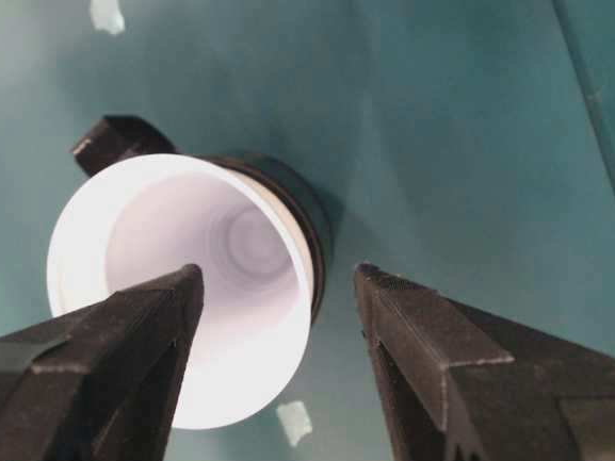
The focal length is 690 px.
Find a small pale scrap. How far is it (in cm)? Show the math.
Location: (293, 415)
Opposite edges: (288, 403), (302, 437)
Apparent span = √((302 − 288)² + (437 − 403)²) = 37 px
Real span ≈ 1.6 cm
Depth = focal length × real span ÷ apparent span = 690 × 1.6 ÷ 37 = 29.8 cm
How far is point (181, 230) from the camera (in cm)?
24.9
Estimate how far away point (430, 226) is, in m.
0.272
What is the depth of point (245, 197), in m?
0.262
